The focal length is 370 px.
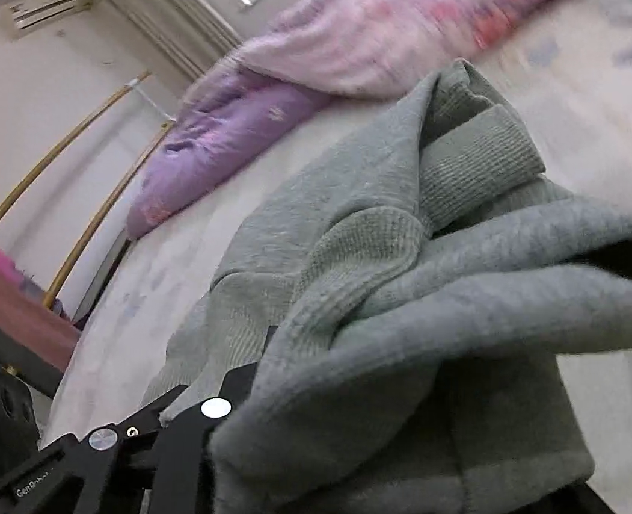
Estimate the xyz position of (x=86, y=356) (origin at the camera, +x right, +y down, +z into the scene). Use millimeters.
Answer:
(-572, 251, 775)

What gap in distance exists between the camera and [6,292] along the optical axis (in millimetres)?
1143

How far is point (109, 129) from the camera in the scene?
2.298 meters

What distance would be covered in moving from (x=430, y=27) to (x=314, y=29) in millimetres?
273

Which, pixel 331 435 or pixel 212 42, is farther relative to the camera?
pixel 212 42

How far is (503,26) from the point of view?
447 millimetres

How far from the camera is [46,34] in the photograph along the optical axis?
1.964m

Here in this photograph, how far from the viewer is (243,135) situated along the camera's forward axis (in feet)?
2.653

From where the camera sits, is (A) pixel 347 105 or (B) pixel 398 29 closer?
(B) pixel 398 29

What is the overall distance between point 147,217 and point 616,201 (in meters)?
1.102

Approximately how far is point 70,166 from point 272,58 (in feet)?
6.301

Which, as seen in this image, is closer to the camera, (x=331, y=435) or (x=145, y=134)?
(x=331, y=435)

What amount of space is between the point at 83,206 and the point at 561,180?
2.393 metres

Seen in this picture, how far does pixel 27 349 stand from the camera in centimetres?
113.7

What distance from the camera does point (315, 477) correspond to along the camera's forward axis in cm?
6.4

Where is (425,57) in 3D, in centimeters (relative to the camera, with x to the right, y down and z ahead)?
(17.1, -30.7, 49.7)

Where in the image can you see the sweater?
(430, 289)

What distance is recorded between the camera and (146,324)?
0.645 meters
